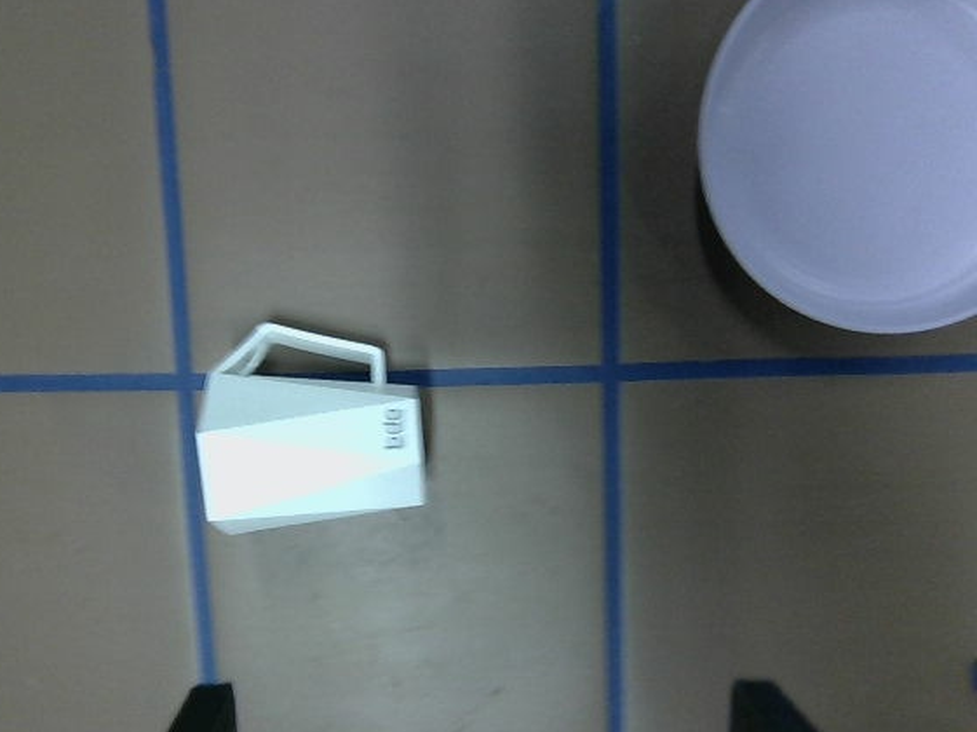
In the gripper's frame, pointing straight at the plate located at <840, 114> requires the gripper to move up.
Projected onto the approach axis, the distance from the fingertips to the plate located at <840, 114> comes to 28 cm.
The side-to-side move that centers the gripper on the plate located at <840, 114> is 20 cm to the right.
